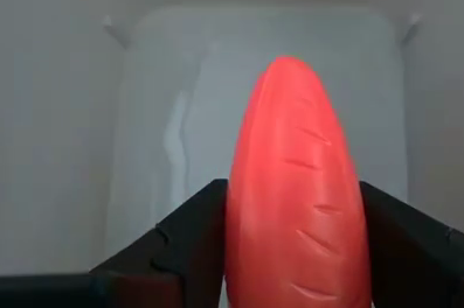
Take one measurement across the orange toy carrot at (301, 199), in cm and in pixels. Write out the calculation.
Real span ≈ 3.0 cm
Edge pixels: (227, 199), (361, 199)
Span in pixels = 361 - 227 = 134 px
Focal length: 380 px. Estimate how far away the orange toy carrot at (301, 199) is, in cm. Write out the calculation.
Depth = focal length * real span / span in pixels = 380 * 3.0 / 134 = 8.5 cm
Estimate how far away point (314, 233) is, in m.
0.08
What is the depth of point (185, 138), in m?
0.16
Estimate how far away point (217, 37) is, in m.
0.16
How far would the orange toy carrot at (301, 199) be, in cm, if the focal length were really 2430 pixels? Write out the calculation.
Depth = focal length * real span / span in pixels = 2430 * 3.0 / 134 = 54.4 cm
